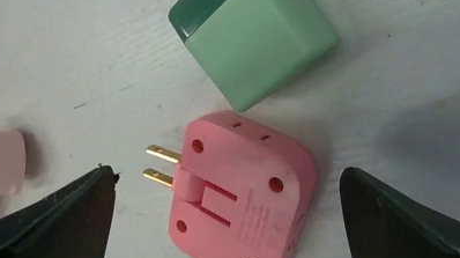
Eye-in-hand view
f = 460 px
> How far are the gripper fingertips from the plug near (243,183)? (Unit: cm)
Estimated at 2.4 centimeters.
